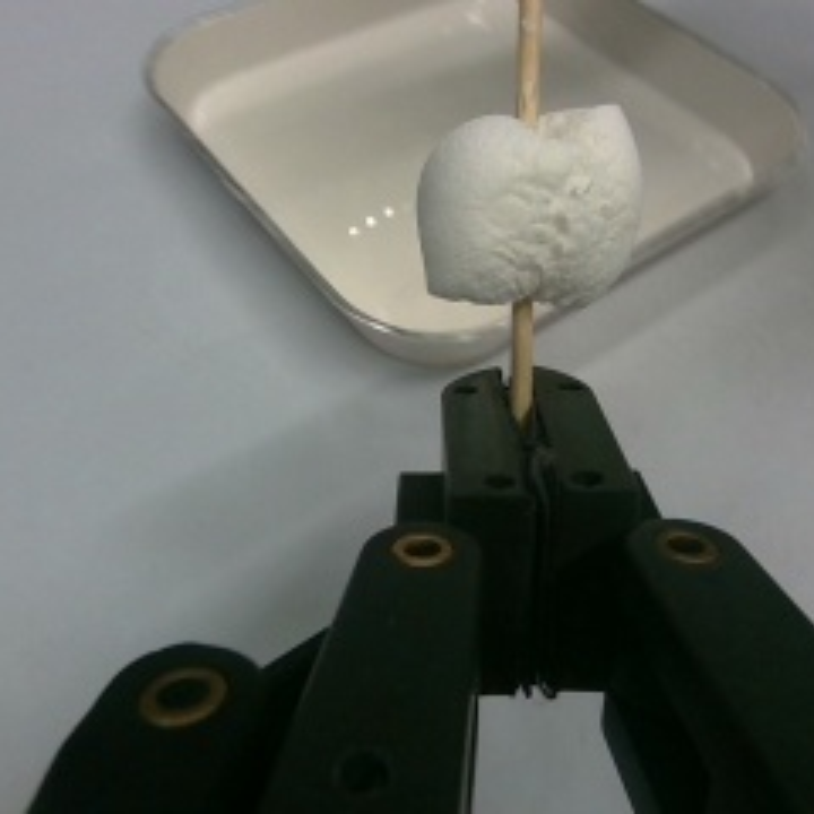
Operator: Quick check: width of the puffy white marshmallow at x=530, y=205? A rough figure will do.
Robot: Something like 0.03 meters.
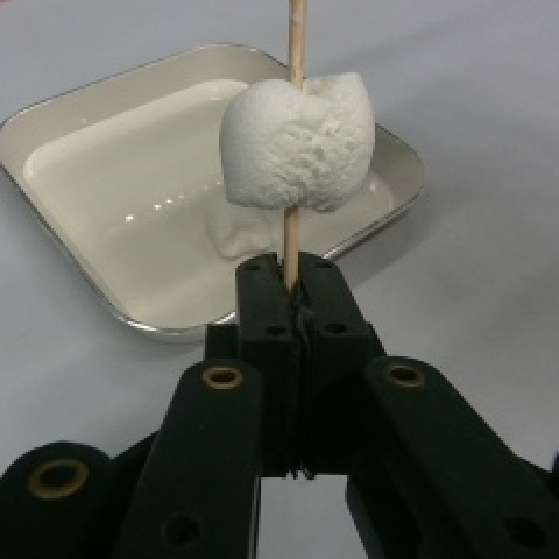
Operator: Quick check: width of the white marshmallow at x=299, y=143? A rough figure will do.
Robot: Something like 0.02 meters.
